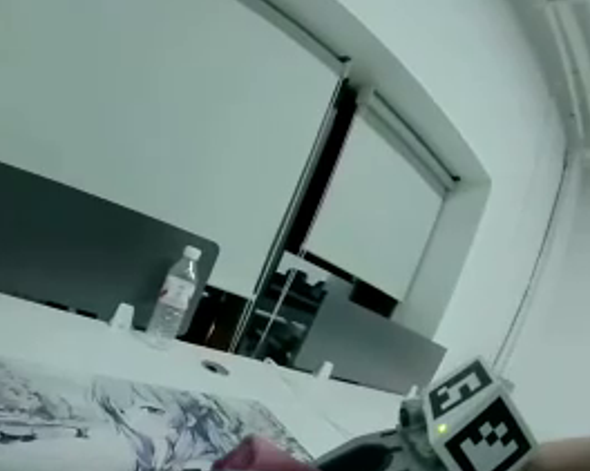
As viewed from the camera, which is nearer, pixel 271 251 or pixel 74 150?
pixel 74 150

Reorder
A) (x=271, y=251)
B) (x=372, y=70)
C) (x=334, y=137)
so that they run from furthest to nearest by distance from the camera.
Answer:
1. (x=334, y=137)
2. (x=372, y=70)
3. (x=271, y=251)

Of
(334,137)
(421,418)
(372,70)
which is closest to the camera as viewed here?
(421,418)

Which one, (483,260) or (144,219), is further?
(483,260)

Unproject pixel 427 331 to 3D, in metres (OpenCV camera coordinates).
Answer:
(0.620, 0.415, 1.522)

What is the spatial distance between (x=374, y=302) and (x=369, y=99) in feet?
2.926

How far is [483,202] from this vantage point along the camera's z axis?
160.1cm

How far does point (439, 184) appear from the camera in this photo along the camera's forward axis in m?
1.695

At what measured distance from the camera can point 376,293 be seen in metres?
1.628

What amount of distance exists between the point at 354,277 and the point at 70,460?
1311 millimetres

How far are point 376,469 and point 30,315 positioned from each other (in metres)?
0.608

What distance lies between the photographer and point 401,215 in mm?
1546

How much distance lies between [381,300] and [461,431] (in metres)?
1.497

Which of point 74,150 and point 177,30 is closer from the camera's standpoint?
point 74,150

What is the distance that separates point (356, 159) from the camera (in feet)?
4.399

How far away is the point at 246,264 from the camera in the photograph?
104.6cm

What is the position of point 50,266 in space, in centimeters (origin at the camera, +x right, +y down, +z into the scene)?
(-47.6, 4.4, 55.2)

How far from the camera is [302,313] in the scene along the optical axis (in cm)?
124.5

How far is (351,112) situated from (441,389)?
121.8cm

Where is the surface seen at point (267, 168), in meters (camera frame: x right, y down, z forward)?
(-0.081, -0.204, 1.045)

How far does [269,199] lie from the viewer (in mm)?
1063

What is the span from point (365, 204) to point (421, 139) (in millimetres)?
426

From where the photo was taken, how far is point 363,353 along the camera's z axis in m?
1.106
